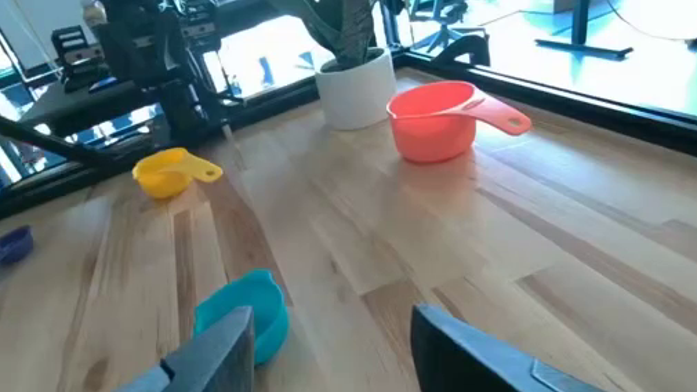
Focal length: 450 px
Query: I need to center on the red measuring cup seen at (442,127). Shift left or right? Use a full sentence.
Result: From the hand's current position, the red measuring cup seen at (442,127) is to the right.
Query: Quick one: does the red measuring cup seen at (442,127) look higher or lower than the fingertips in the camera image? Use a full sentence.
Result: In the camera image, the red measuring cup seen at (442,127) appears higher than the fingertips.
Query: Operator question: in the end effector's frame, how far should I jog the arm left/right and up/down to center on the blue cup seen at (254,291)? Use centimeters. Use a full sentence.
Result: Move the gripper 4.0 cm to the left and 7.8 cm down.
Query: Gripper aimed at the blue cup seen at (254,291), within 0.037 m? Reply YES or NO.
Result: NO
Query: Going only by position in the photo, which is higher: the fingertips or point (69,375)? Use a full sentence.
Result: The fingertips are higher in the photo.
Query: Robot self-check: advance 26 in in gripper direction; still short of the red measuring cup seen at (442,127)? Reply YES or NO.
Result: NO
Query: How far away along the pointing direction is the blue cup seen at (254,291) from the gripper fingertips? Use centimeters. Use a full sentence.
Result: The forward distance from the fingertips along the gripper's pointing direction to the blue cup seen at (254,291) is 17.8 cm.
